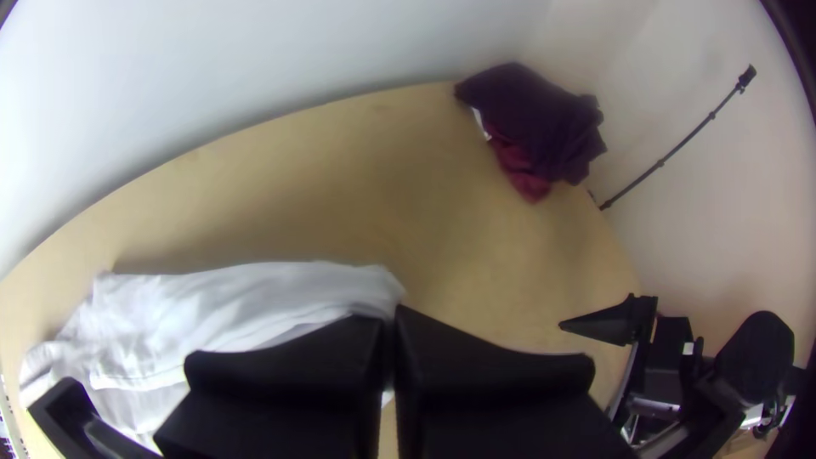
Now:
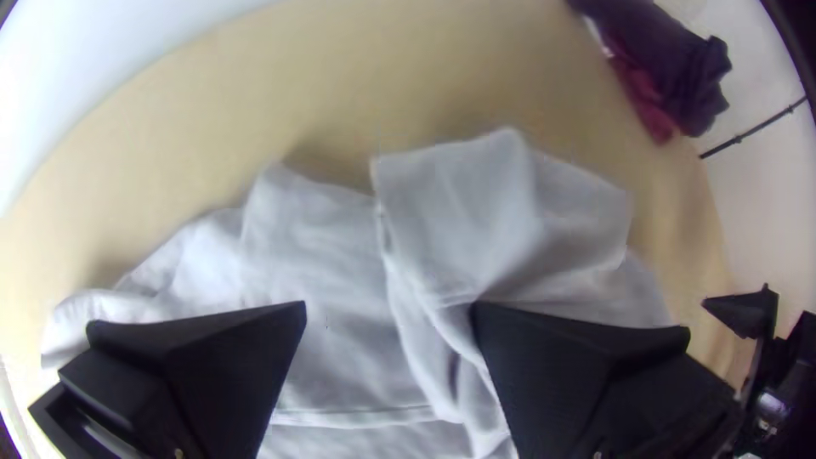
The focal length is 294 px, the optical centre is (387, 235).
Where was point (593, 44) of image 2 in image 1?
[477, 130]
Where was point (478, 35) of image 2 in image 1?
[376, 148]
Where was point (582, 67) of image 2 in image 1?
[462, 154]
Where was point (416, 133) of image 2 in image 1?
[329, 228]
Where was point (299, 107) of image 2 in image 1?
[260, 213]
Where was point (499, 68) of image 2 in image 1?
[388, 173]
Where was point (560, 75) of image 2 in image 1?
[439, 167]
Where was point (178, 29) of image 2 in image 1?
[168, 132]
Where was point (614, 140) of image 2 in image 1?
[483, 208]
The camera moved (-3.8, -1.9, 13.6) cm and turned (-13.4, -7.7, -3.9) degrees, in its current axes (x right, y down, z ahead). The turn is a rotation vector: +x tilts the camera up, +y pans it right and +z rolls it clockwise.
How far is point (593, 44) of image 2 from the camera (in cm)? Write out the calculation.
In image 1: (477, 130)
Lens distortion: too large to triangulate
Depth ≈ 24.8 cm
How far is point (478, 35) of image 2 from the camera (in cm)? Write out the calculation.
In image 1: (376, 148)
Lens distortion: too large to triangulate
Depth ≈ 22.1 cm
